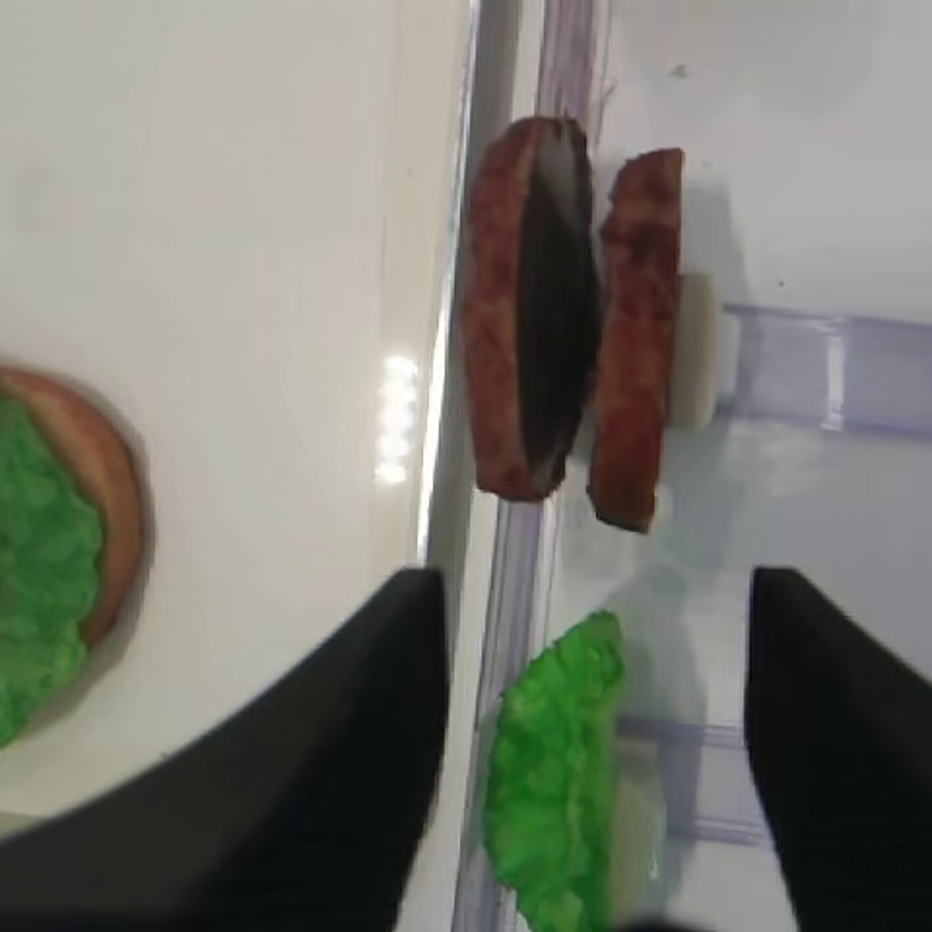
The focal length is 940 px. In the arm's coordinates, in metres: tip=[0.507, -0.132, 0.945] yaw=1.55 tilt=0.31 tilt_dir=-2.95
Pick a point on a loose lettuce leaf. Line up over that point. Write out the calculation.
Loose lettuce leaf: pixel (556, 779)
Going straight down, the gripper lands at: (619, 524)
Error right in the picture ~ -0.020 m
Error up in the picture ~ -0.086 m
Picture right, in the arm's axes = (cos(yaw), sin(yaw)) = (cos(1.55), sin(1.55)) = (0.021, 1.000)
Picture up, in the arm's axes = (-sin(yaw), cos(yaw)) = (-1.000, 0.021)
Move = error right * picture right + error up * picture up = -0.020 * (0.021, 1.000) + (-0.086) * (-1.000, 0.021) = (0.086, -0.022) m
Target = tip + move = (0.507, -0.132) + (0.086, -0.022) = (0.593, -0.154) m
Length of the move = sqrt(0.086**2 + (-0.022)**2) = 0.089 m
Lined up before moving (within 0.02 m)? 0.089 >= 0.02, so no
